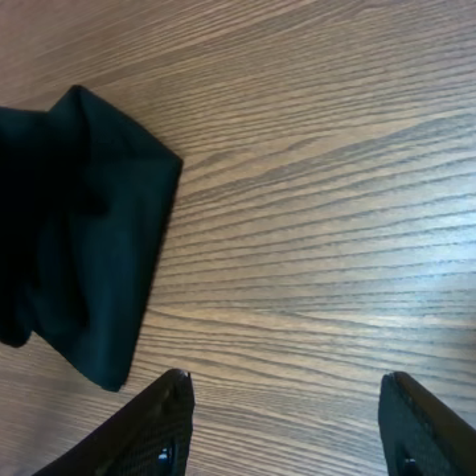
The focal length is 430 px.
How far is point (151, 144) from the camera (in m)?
0.355
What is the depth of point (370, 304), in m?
0.273
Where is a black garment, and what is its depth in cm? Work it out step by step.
Position in the image: (74, 209)
Edges: (0, 339), (63, 97)
Size in the image = √((63 - 0)² + (339 - 97)²) = 250 px
Physical size ≈ 22.9 cm
Distance from the camera = focal length × physical size / size in the image = 430 × 22.9 / 250 = 39.4 cm
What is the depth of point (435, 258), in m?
0.257
